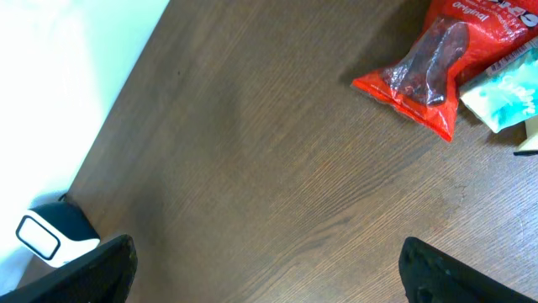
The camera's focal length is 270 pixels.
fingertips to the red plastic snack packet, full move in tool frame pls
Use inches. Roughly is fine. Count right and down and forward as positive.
7, -3, 7

